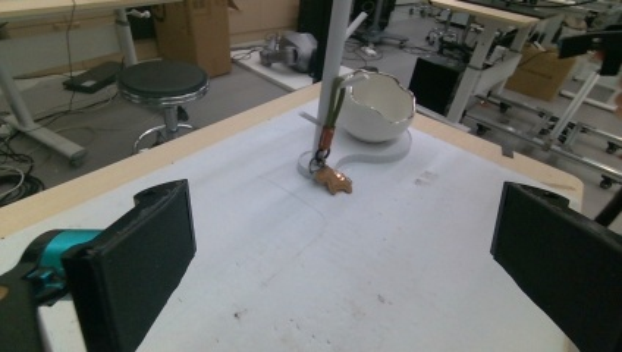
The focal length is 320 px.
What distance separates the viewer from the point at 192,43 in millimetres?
2135

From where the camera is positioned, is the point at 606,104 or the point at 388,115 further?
the point at 606,104

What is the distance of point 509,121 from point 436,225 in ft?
7.407

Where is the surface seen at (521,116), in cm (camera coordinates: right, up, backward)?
(155.0, 43.9, -233.2)

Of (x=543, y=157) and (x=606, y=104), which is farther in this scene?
(x=606, y=104)

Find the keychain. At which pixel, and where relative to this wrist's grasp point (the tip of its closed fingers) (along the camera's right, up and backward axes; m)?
[330, 172], offset (0.019, 0.013, -0.348)

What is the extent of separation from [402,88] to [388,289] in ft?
1.190

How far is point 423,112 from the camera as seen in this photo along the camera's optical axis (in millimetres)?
2154

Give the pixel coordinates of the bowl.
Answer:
[377,106]

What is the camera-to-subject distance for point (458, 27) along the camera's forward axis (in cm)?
410.0

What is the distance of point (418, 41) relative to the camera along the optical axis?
375.2cm

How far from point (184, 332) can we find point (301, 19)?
3273 mm

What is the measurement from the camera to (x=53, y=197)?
1.275 ft

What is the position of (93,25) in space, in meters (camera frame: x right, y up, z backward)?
(-1.125, 0.776, -1.627)

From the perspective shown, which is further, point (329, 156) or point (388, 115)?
point (388, 115)

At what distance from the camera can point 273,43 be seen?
2.570 meters

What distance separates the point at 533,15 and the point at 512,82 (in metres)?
1.184

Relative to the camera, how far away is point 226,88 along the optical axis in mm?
2216

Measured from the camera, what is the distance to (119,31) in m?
1.678
